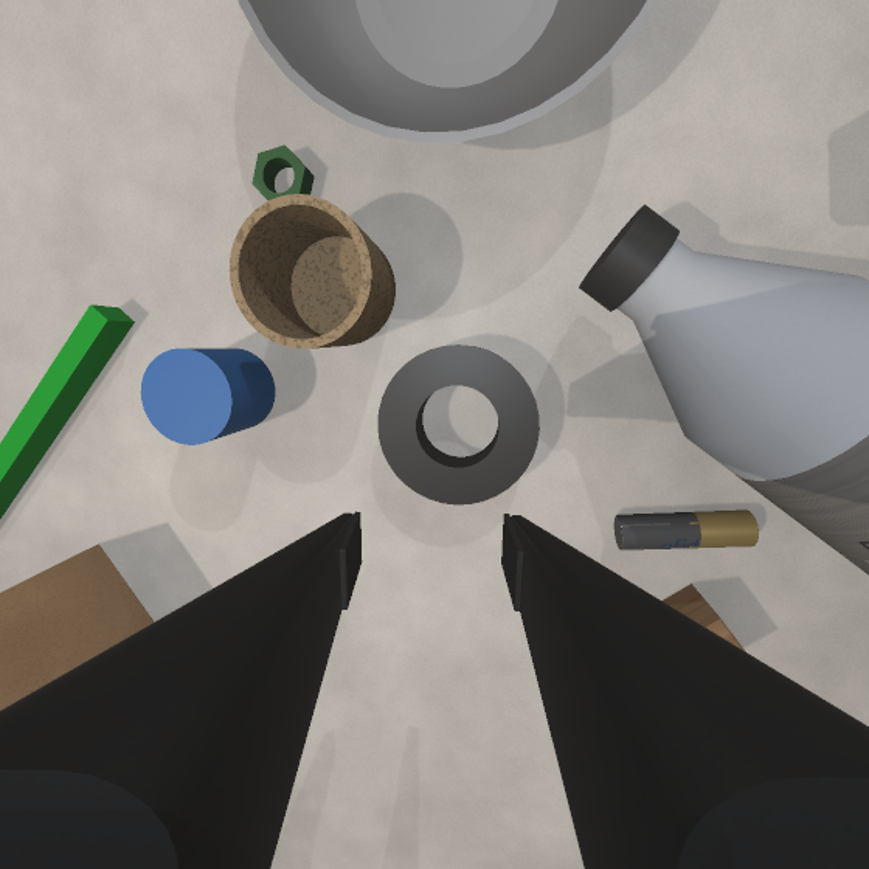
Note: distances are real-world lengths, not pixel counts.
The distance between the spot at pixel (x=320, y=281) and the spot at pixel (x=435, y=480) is 9.3 cm.
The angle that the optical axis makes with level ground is 78 degrees.
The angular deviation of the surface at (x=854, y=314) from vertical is 52 degrees.
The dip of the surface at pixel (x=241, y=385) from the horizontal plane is 90 degrees.
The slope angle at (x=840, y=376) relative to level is 0 degrees.
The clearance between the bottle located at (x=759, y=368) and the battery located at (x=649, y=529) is 1.2 cm.
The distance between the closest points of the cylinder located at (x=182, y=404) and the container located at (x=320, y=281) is 2.3 cm.
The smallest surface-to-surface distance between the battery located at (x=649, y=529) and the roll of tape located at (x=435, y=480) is 4.4 cm.
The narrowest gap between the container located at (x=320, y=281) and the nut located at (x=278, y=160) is 1.2 cm.
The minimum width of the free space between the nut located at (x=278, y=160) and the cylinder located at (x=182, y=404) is 5.9 cm.
